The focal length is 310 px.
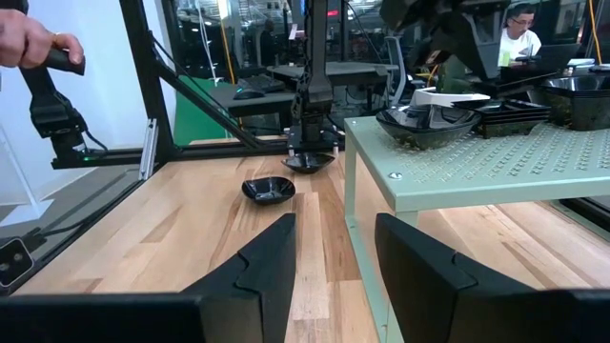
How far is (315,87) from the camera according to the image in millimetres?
667

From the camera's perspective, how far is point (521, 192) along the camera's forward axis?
7.61 inches

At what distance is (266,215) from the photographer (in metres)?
0.482

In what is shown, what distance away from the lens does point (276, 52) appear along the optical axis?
340.5 centimetres

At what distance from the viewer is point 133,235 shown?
453 mm

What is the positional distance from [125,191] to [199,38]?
127.73 inches

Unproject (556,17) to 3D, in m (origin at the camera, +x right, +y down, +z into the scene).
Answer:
(2.086, -1.299, 2.575)

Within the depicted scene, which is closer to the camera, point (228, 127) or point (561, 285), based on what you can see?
point (561, 285)

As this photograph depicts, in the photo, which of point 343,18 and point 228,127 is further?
point 343,18

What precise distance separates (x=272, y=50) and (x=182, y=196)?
3.152m

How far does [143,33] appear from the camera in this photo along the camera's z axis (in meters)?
0.643

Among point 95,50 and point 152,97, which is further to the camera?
point 95,50

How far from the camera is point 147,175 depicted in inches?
26.29

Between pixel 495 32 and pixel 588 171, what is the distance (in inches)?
7.10

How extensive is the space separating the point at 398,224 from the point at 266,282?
0.048 metres

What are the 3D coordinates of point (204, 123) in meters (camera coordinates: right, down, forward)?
(-0.521, -0.254, 1.589)

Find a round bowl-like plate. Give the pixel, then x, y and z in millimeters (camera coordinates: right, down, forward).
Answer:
(426,121), at (105, -45, 273)

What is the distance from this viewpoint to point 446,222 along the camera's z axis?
43.3 cm
